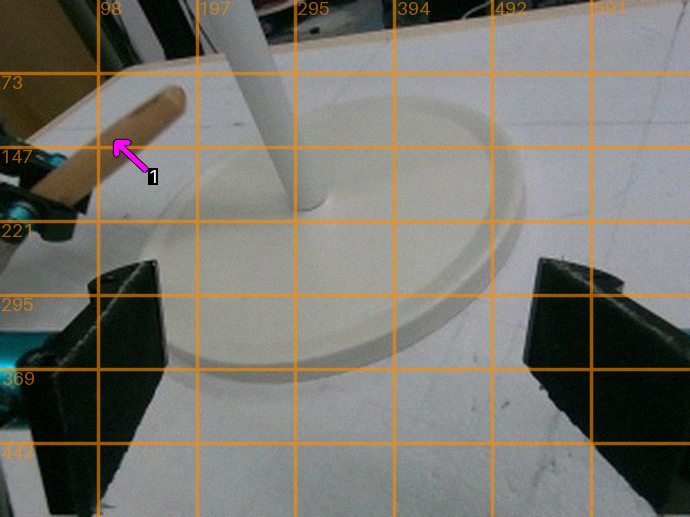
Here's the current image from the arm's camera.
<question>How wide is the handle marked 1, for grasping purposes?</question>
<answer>1.7 cm</answer>
